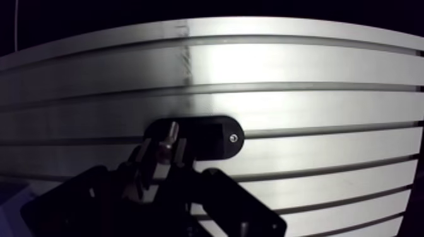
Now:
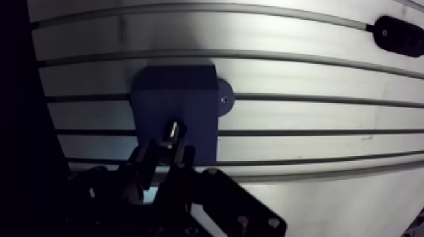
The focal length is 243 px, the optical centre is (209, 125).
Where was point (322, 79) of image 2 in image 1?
hidden
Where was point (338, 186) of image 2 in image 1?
out of view
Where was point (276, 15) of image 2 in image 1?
[53, 145]
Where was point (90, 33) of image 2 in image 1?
out of view
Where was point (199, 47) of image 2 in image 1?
[19, 171]
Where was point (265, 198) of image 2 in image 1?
out of view
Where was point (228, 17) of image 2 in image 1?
[27, 150]
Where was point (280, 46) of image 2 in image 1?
[61, 171]
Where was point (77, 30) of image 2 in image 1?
out of view
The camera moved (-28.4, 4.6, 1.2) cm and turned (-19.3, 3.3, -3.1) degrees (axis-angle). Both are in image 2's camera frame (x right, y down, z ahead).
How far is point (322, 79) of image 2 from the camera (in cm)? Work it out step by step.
Same point in image 1: hidden, so can't triangulate
Depth by eye ≈ 26.6 cm
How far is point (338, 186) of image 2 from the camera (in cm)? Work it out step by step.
Same point in image 1: out of view, so can't triangulate
Depth by eye ≈ 35.0 cm
